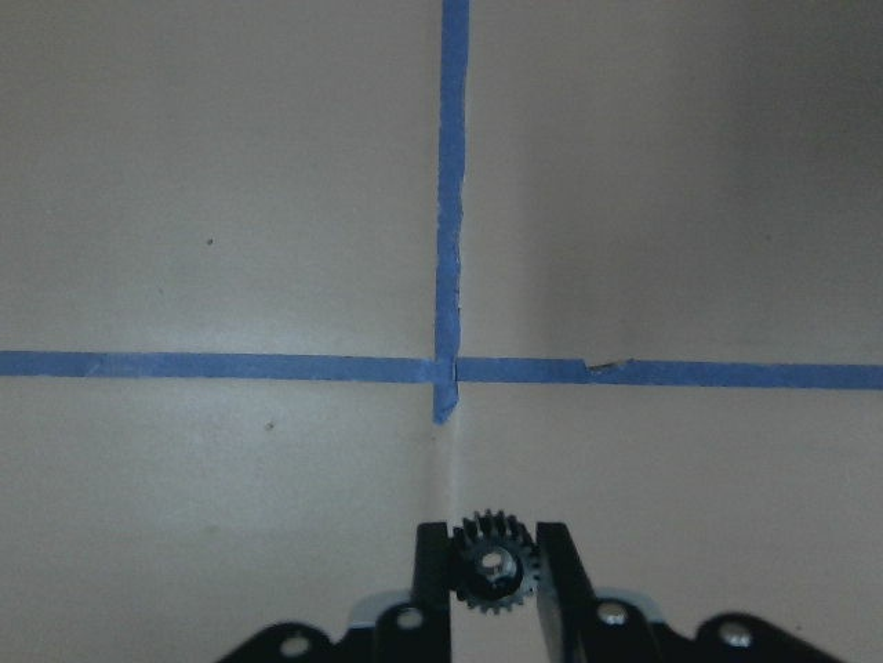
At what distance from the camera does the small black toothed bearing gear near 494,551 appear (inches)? about 6 in
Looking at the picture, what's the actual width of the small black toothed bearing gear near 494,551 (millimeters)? about 18 mm
